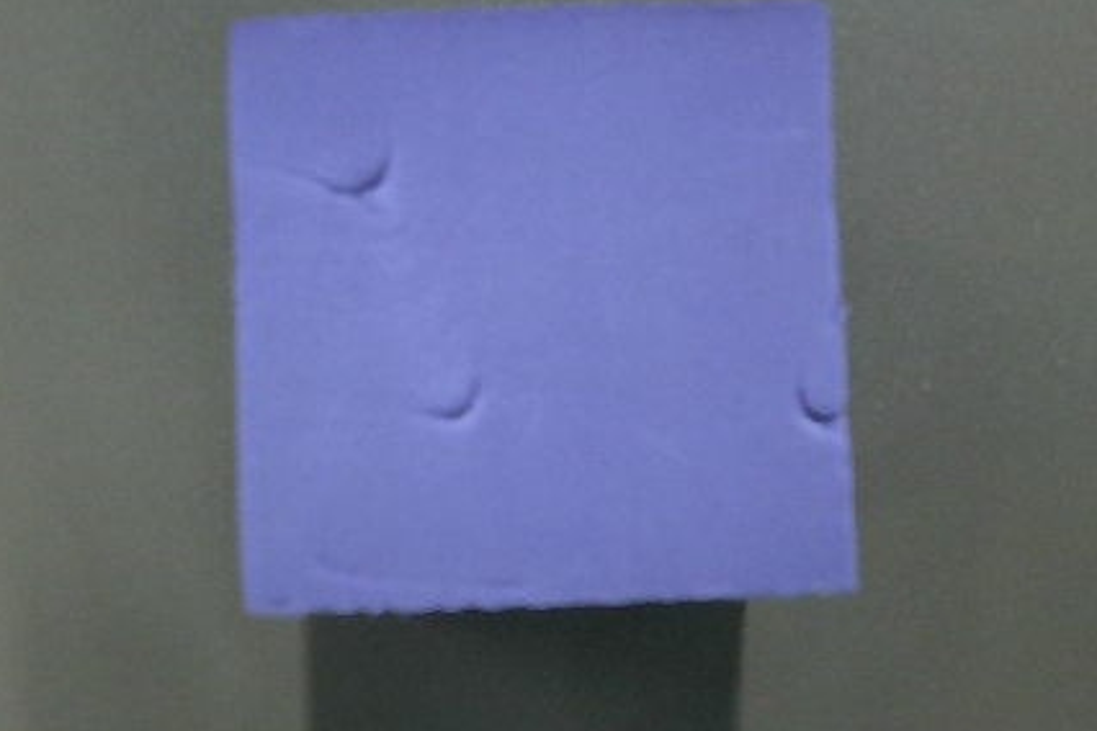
[request] What would you say the width of the purple block @ (544, 307) is? (Unit: cm) Format: JSON
[reply] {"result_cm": 6.0}
[request] What is the distance between the camera and the purple block @ (544, 307)? (Unit: cm) Format: JSON
[reply] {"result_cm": 11.8}
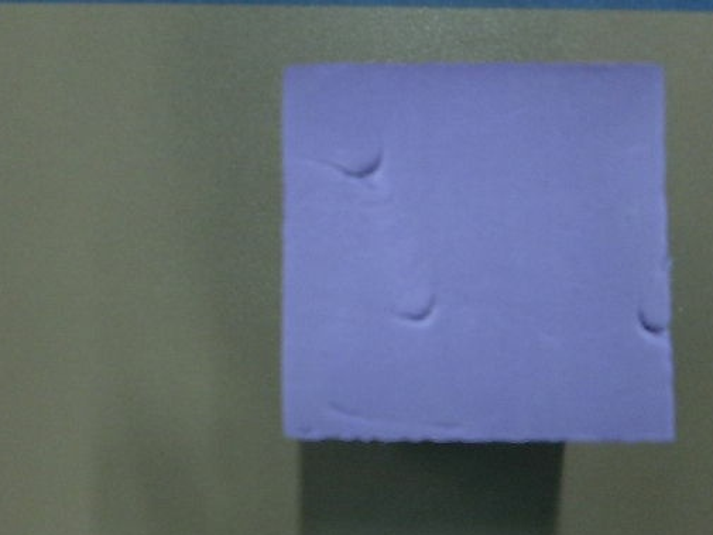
[request] What is the distance between the camera and the purple block @ (475, 253)? (Unit: cm) Format: JSON
[reply] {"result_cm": 10.2}
